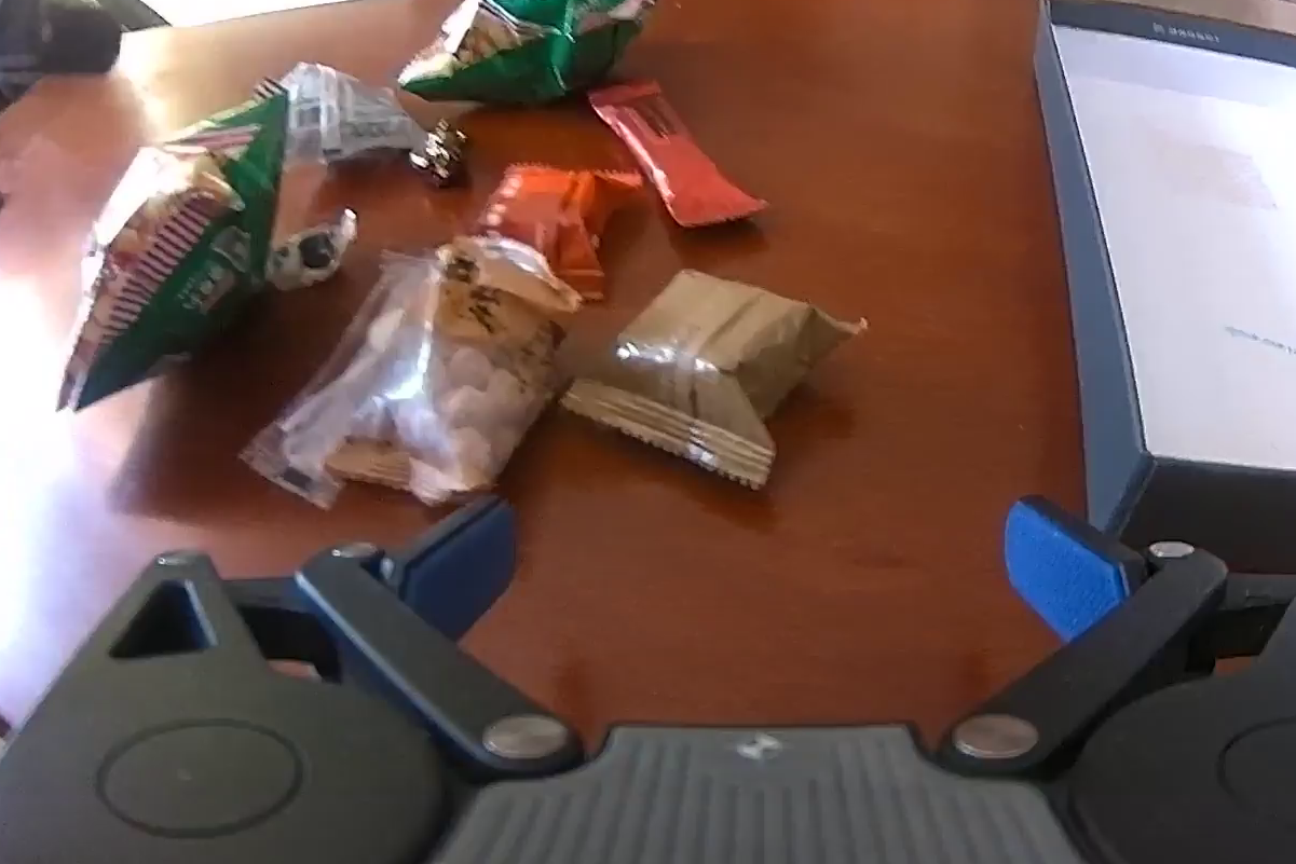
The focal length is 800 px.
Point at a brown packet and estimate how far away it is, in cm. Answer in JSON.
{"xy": [705, 365], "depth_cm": 19.5}
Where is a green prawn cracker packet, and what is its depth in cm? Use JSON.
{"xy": [548, 24], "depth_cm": 34.3}
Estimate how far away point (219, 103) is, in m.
0.42
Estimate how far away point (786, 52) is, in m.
0.41
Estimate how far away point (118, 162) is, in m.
0.37
